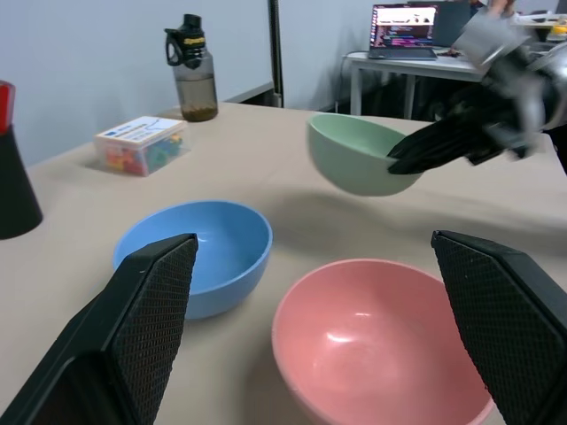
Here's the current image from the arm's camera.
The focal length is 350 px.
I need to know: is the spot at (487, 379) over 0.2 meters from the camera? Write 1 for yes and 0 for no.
0
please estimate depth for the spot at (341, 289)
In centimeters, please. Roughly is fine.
28
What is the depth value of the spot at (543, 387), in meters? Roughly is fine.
0.06
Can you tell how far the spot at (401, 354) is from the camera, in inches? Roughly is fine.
10
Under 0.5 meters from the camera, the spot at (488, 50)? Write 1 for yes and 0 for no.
1
